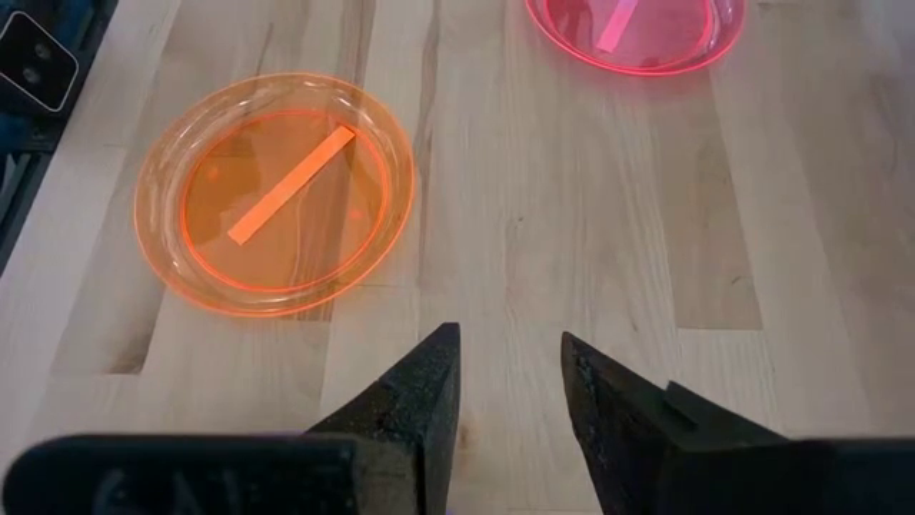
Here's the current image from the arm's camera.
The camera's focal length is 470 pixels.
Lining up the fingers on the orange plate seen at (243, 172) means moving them 0.142 metres left and 0.007 metres up.
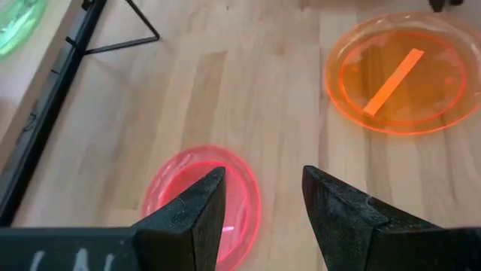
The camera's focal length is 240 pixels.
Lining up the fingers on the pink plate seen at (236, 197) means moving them 0.018 metres left and 0.106 metres down.
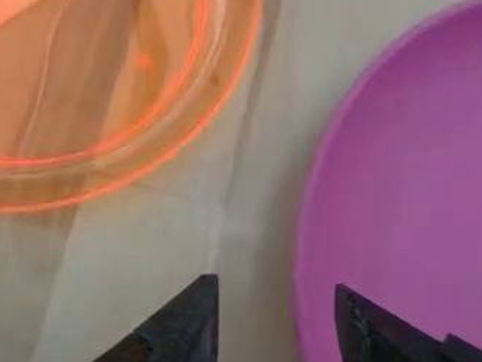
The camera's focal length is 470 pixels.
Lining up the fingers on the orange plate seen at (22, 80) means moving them 0.078 metres left and 0.042 metres up.
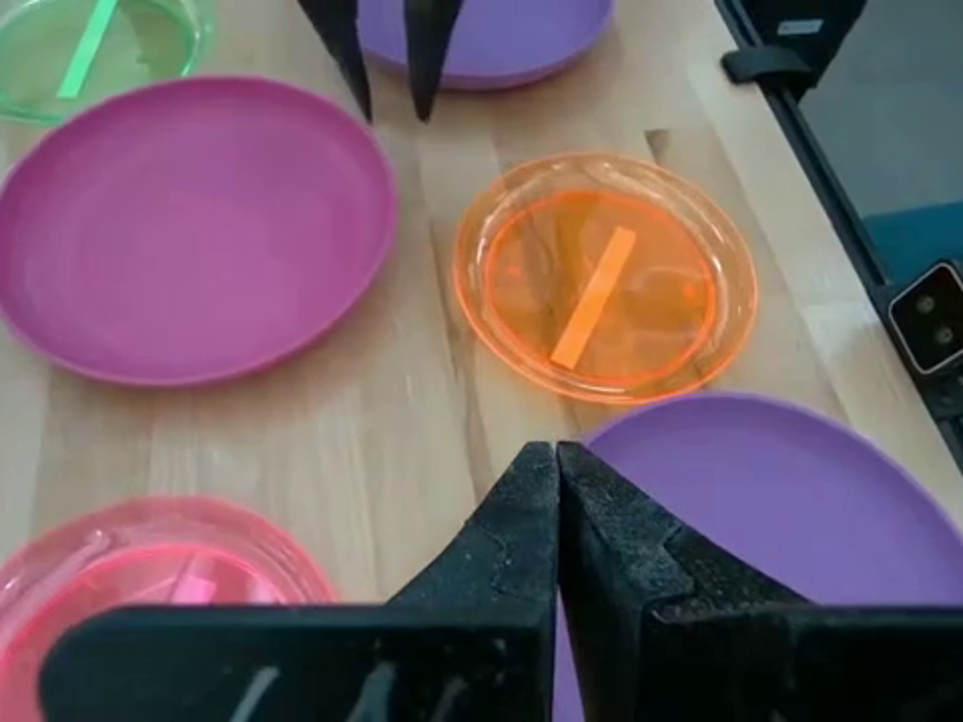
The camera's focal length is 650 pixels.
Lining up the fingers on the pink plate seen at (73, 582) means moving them 0.179 metres left and 0.113 metres down.
